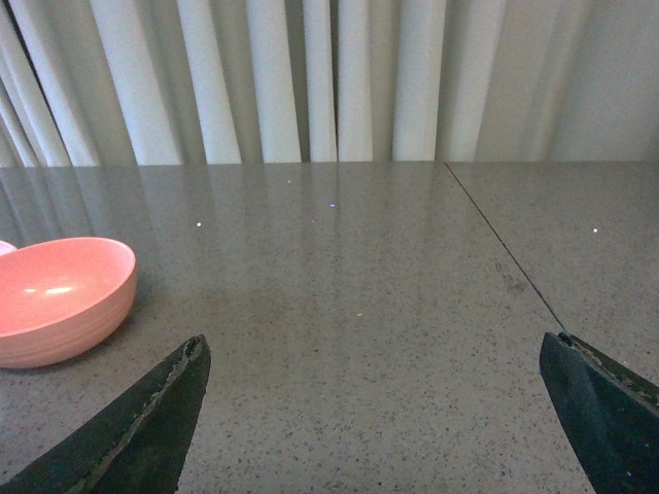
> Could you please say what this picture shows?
It shows a speckled grey-brown surface with a coral-pink bowl on the left, dark gripper fingers in the lower corners and pale vertical folds behind.
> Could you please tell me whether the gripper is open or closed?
The gripper is open.
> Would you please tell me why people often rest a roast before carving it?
Resting helps the meat keep more of its juices when it is cut.
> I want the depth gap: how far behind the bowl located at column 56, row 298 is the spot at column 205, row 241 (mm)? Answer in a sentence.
The additional distance from the camera to the spot at column 205, row 241, beyond the bowl located at column 56, row 298, is 112mm.
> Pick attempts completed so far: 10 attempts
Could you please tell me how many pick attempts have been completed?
10 attempts
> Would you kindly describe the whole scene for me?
A coral-pink bowl sits at the left edge of a speckled grey-brown surface, with a bit of another pinkish object just behind it. Two dark gripper fingers reach in from the lower corners, and pale vertical folds like a curtain or blinds hang in the background. A thin dark line runs across the right side of the surface.
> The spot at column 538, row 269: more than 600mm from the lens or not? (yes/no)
No.
